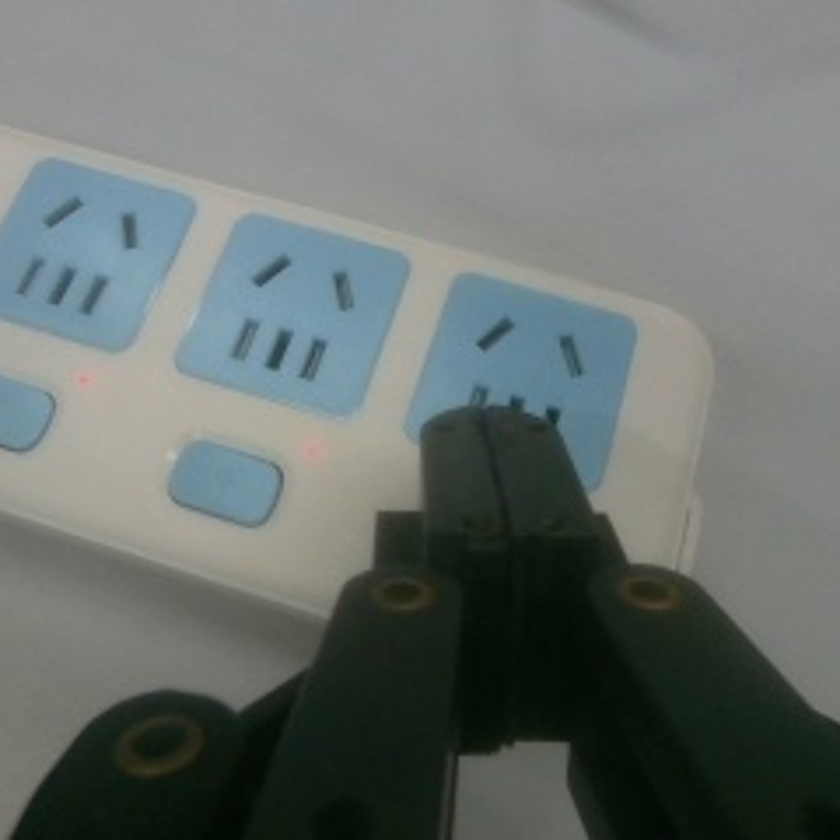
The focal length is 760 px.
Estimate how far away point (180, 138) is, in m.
0.18
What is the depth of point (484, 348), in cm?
13.5
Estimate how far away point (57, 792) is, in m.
0.05
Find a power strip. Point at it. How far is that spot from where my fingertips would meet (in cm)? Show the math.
Where the fingertips would meet: at (475, 464), depth ≈ 11.2 cm
Power strip: at (141, 355), depth ≈ 13.4 cm
Ahead = object depth − fingertip depth = 13.4 − 11.2 = 2.2 cm
Right of the fingertips ≈ -5.7 cm
Down from the fingertips ≈ -1.8 cm
Total distance = √(ahead² + right² + down²) = √(2.2² + (-5.7)² + (-1.8)²) = 6.4 cm
